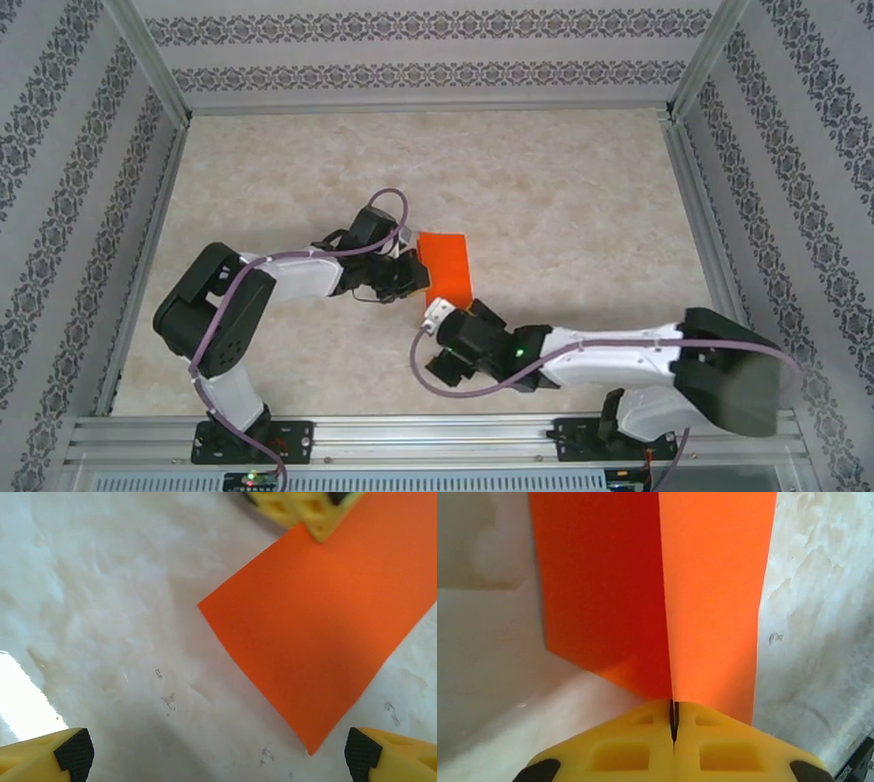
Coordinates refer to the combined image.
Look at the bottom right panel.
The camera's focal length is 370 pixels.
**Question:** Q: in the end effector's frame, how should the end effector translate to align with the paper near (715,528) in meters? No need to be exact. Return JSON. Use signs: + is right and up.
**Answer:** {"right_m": 0.01, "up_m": 0.04}

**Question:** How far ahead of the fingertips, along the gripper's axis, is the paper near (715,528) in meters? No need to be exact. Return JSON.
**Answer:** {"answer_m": 0.05}

